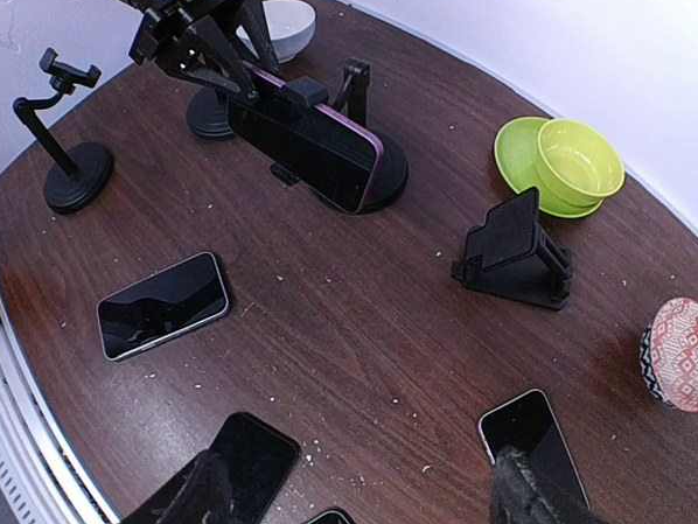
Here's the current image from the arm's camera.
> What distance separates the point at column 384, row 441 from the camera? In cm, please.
Its depth is about 31.9 cm.
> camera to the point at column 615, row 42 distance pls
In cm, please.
About 35.4 cm.
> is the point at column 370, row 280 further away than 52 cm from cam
No
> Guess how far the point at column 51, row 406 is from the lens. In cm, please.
Approximately 32.3 cm.
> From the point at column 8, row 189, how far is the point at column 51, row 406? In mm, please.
About 360 mm apart.
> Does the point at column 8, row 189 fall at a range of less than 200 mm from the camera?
No
